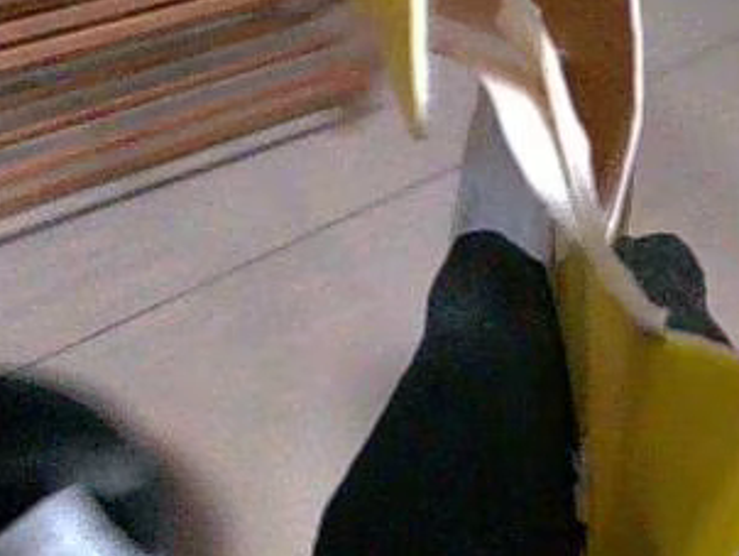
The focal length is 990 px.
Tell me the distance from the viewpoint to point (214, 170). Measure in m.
Depth: 1.081 metres.

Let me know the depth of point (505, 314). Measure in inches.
About 3.0 inches from the camera.

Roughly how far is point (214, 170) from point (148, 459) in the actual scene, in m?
Somewhere around 0.465 metres.

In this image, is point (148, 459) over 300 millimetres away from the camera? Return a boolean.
True

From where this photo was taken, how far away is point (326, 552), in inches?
Roughly 2.6 inches.

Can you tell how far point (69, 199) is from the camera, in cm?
104.3 centimetres.

